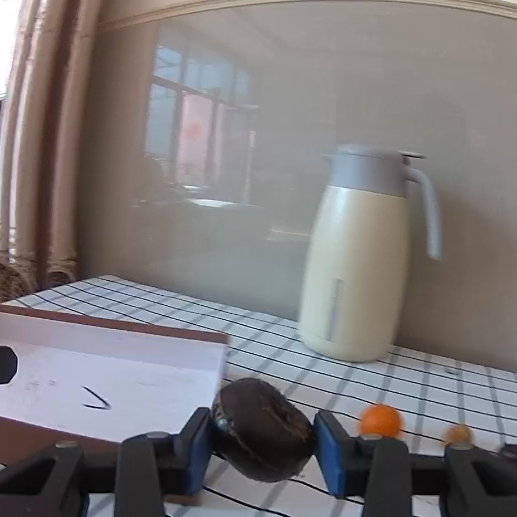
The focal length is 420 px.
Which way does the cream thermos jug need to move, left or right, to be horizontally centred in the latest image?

left

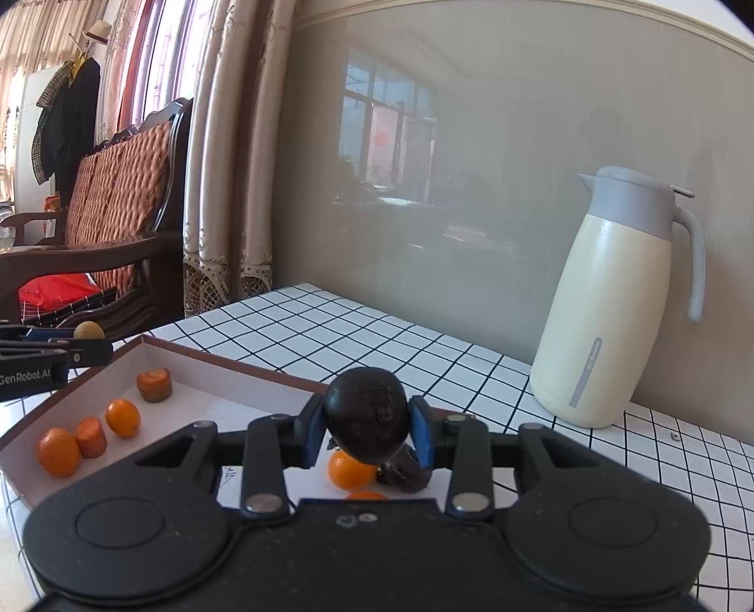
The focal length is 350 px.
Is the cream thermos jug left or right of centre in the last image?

right

